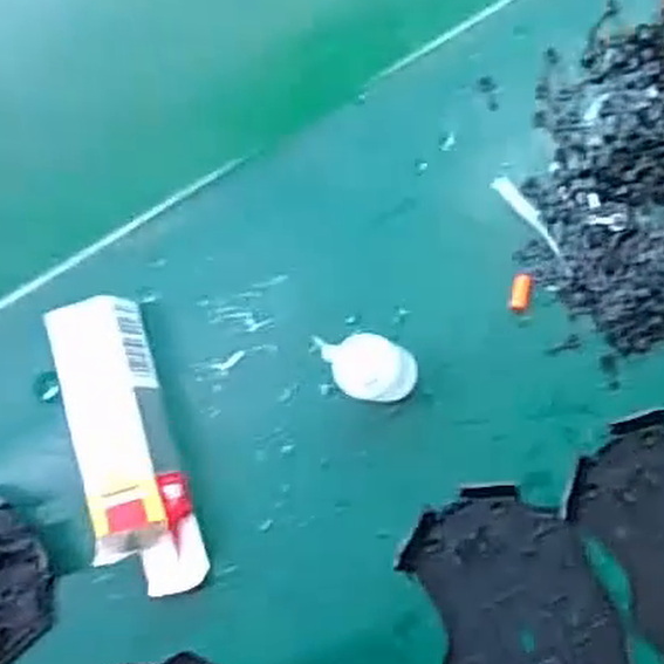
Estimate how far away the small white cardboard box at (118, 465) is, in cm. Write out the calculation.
Edge pixels: (83, 300), (161, 598)
True size ≈ 12.9 cm
Apparent size = sqrt((161 - 83)^2 + (598 - 300)^2) = 308 px
Focal length ≈ 920 px
Depth = focal length * true size / apparent size = 920 * 12.9 / 308 = 38.5 cm
